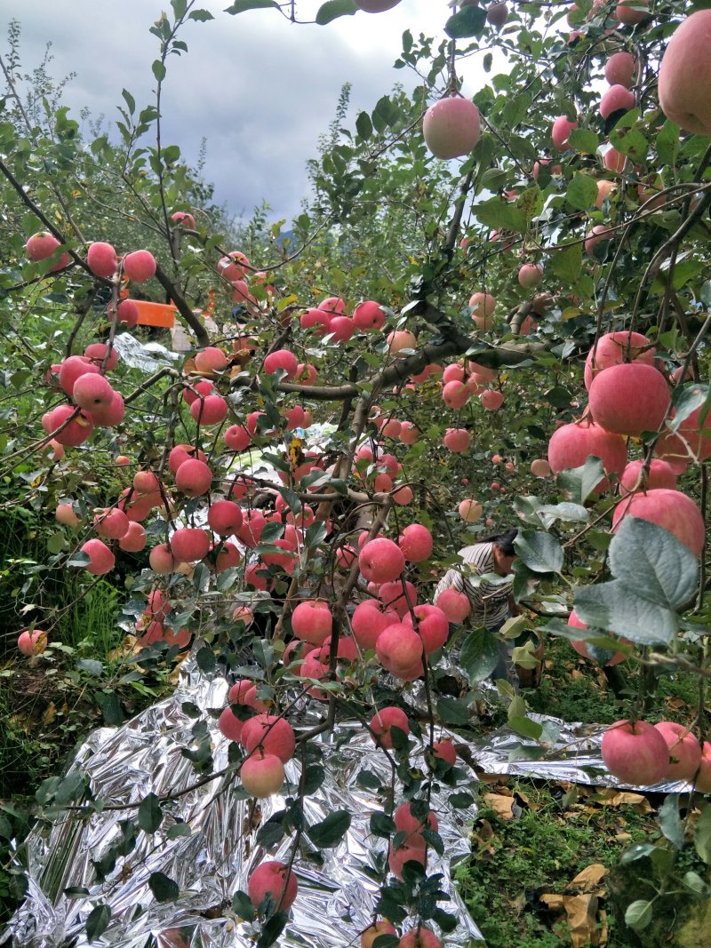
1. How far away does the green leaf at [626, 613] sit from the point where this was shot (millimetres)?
575 millimetres
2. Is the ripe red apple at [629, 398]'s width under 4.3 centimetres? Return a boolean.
false
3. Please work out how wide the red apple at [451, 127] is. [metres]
0.084 metres
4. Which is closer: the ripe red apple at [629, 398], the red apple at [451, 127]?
the ripe red apple
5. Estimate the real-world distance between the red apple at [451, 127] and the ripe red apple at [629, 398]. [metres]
0.472 metres
